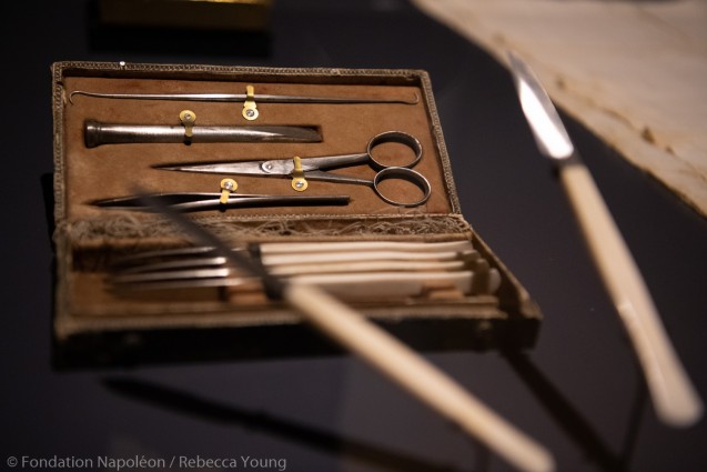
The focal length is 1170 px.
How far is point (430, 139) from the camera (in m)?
0.51
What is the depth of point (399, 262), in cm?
44.6
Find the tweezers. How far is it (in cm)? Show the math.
Location: (216, 203)
Edge pixels: (90, 203), (350, 199)
Size in pixels = √((350 - 90)² + (203 - 199)²) = 260 px
Actual size ≈ 10.3 cm
Distance from the camera = focal length · actual size / size in pixels = 1170 · 10.3 / 260 = 46.4 cm
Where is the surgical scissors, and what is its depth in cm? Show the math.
Location: (332, 162)
Edge pixels: (157, 167), (425, 178)
Size in pixels = √((425 - 157)² + (178 - 167)²) = 268 px
Actual size ≈ 11.2 cm
Distance from the camera = focal length · actual size / size in pixels = 1170 · 11.2 / 268 = 48.9 cm
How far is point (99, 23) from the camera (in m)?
0.58
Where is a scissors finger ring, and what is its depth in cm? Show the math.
Location: (406, 177)
Edge pixels: (373, 179), (431, 191)
Size in pixels = √((431 - 373)² + (191 - 179)²) = 59 px
Actual size ≈ 2.5 cm
Distance from the camera = focal length · actual size / size in pixels = 1170 · 2.5 / 59 = 49.6 cm
